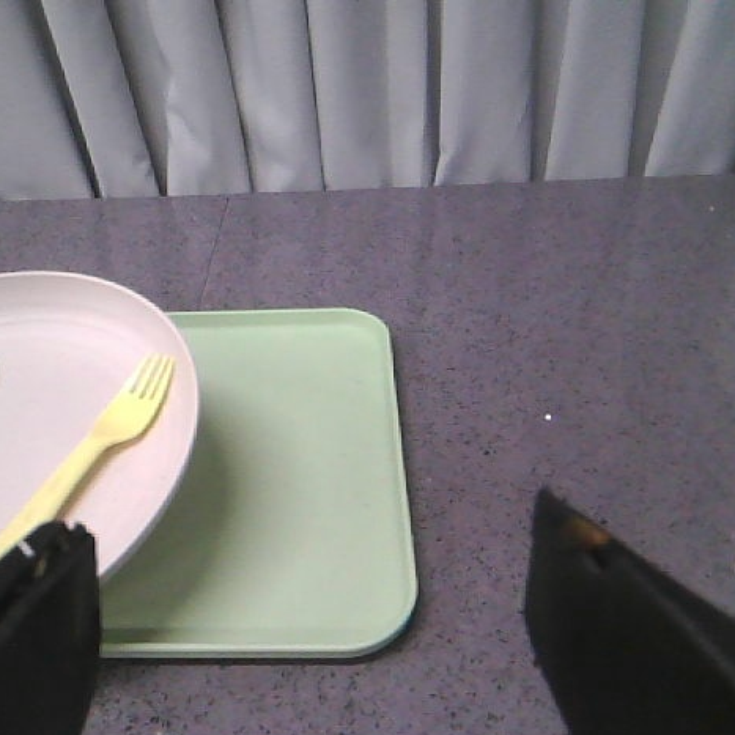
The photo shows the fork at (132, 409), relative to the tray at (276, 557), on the left.
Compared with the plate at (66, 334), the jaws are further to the right in the image.
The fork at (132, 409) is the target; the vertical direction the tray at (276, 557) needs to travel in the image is up.
